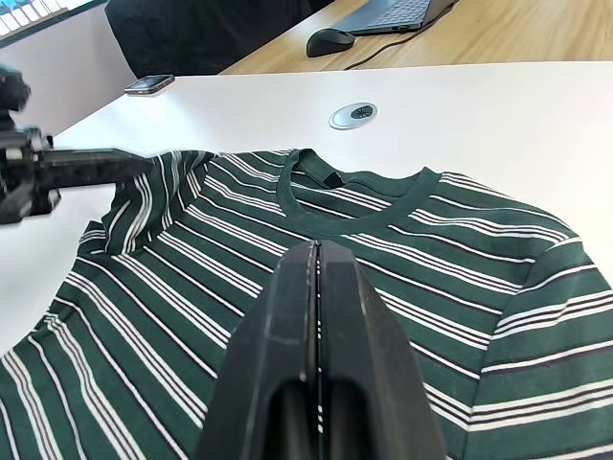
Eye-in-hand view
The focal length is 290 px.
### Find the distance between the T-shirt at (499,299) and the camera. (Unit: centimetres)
16.6 centimetres

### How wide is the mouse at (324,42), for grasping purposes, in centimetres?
4.4 centimetres

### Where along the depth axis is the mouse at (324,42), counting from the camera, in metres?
0.550 metres

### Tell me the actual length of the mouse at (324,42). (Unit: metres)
0.090 metres

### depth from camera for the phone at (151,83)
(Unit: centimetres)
73.9 centimetres

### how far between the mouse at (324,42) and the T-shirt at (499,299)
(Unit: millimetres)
567 millimetres

